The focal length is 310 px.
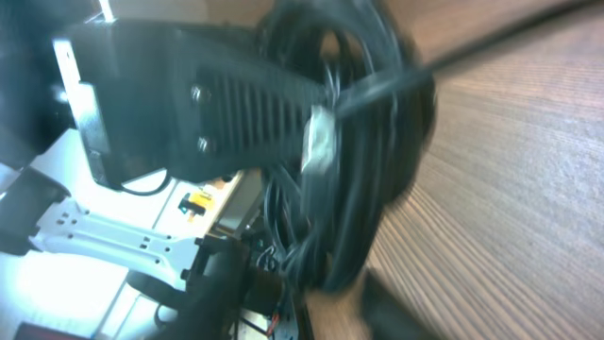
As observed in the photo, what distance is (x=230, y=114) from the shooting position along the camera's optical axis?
0.118 m

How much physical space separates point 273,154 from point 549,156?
24.1 centimetres

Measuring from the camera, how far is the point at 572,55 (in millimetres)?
264

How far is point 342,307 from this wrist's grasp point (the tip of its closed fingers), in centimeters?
31.1

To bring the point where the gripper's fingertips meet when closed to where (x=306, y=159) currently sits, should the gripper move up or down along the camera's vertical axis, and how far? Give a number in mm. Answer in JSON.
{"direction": "up", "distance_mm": 39}

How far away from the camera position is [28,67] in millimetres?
163

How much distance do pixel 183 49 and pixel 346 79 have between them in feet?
0.198

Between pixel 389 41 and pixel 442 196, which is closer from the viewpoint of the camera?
pixel 389 41

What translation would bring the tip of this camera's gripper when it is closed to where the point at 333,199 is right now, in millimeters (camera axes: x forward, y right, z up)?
(13, 12, 24)

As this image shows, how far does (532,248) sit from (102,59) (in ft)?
0.924

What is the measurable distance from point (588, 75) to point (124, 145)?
1.093 feet

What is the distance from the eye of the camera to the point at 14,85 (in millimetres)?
171

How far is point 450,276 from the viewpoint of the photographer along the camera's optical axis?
26.6 cm

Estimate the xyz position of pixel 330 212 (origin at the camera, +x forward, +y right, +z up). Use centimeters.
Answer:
(11.0, 1.1, -1.6)

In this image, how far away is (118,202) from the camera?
252.4cm

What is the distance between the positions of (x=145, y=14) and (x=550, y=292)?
28.1 cm

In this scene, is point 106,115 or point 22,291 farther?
point 22,291

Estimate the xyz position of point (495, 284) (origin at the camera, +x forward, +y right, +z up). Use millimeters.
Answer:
(230, 150, -88)

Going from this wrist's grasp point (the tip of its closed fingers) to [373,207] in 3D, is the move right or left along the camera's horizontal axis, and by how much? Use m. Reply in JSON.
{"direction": "right", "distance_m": 0.026}

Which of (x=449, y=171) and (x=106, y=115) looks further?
(x=449, y=171)

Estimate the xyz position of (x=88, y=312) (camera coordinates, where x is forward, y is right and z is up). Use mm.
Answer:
(2895, -2014, -1364)

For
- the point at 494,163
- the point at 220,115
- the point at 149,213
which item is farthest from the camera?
the point at 149,213

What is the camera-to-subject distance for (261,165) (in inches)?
4.83

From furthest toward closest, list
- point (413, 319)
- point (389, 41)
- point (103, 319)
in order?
point (103, 319)
point (389, 41)
point (413, 319)

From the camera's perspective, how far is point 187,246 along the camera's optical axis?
40.4 centimetres

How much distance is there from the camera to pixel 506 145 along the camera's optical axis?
0.911ft

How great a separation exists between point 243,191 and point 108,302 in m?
1.934
